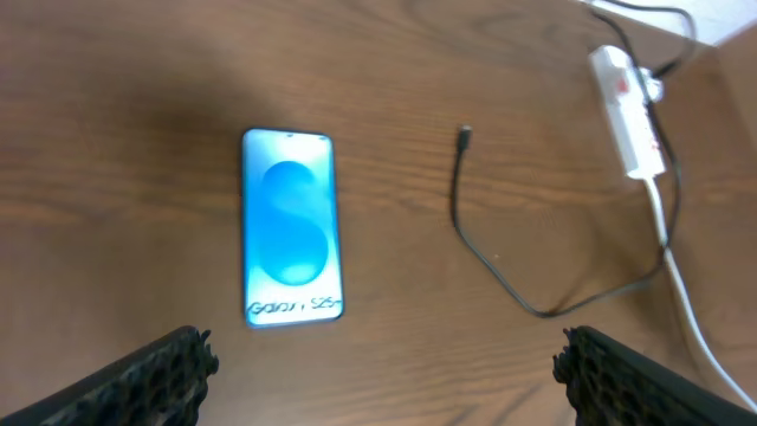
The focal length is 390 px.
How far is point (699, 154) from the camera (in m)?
0.661
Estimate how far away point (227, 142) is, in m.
0.305
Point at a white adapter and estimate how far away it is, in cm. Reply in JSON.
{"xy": [636, 143], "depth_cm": 53.1}
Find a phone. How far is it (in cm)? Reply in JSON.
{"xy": [290, 224], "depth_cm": 29.9}
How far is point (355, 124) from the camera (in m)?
0.364
